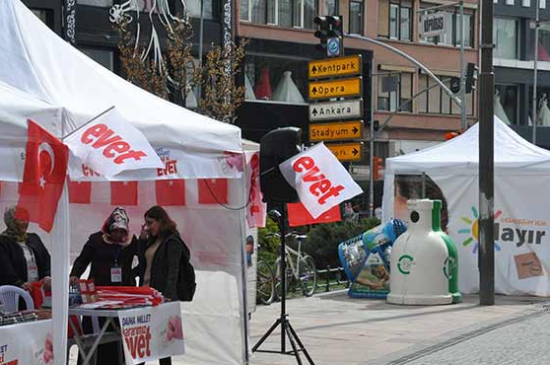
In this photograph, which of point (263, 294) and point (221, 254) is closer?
point (221, 254)

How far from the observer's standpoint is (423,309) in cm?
1996

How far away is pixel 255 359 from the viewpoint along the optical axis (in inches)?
536

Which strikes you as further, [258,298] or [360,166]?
[360,166]

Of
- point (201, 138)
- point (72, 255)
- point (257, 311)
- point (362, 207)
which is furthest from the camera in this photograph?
point (362, 207)

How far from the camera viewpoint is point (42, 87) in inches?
410

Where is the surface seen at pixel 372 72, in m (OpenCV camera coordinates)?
(4.24, -4.80, 52.98)

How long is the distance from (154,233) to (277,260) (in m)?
9.37

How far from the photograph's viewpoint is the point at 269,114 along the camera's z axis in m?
48.6

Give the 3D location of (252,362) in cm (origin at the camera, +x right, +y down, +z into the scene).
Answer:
(-25, 200, 1338)

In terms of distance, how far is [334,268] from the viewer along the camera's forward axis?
82.0 ft

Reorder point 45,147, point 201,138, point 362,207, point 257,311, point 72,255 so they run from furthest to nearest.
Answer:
1. point 362,207
2. point 257,311
3. point 72,255
4. point 201,138
5. point 45,147

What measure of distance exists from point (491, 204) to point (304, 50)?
3052 cm

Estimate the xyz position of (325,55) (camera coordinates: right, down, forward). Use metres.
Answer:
(1.06, -2.64, 25.24)

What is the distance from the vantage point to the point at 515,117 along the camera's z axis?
61705 mm

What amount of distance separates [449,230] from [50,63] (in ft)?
43.3

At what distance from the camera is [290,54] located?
4980cm

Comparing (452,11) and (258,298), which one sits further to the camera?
(452,11)

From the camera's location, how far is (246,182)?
12.1m

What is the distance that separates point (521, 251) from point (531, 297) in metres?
0.87

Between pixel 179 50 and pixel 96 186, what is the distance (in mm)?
27442

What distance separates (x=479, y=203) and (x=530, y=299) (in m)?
2.37

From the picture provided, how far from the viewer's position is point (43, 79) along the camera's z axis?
1061 cm
